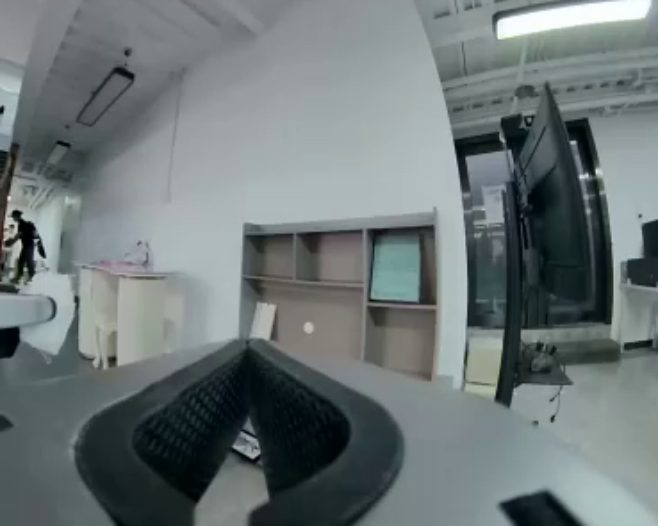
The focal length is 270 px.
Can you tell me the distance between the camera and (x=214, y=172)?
1.51m

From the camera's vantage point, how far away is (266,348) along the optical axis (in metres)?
0.11

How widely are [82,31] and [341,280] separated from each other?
8.537 ft

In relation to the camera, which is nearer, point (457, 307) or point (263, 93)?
point (457, 307)

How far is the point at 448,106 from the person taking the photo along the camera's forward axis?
2.81 metres

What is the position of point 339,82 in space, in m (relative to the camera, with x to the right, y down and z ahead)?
(0.096, -0.864, 1.145)

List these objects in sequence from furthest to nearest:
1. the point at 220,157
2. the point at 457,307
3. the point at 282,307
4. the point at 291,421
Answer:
the point at 220,157 > the point at 282,307 > the point at 457,307 > the point at 291,421

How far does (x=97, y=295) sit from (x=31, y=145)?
3725mm

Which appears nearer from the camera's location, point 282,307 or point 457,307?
point 457,307

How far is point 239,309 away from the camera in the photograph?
127.0cm

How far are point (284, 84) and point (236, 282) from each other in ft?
3.80

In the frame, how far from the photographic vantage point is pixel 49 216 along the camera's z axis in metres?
3.22

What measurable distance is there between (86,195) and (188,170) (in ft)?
8.73

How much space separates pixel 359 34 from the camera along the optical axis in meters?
1.09

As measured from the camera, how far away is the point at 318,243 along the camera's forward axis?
1.21m

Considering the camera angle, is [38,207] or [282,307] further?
[38,207]

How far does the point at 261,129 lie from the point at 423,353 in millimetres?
1342

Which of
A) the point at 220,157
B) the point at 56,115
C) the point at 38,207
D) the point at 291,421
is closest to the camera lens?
the point at 291,421

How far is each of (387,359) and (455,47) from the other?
2388 mm

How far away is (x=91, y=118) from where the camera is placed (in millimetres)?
1673

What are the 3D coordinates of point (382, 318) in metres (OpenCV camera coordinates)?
(0.210, 0.215, 1.087)

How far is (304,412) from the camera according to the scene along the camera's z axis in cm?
8.6

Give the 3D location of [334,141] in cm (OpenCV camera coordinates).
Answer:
(4.4, -55.0, 116.6)
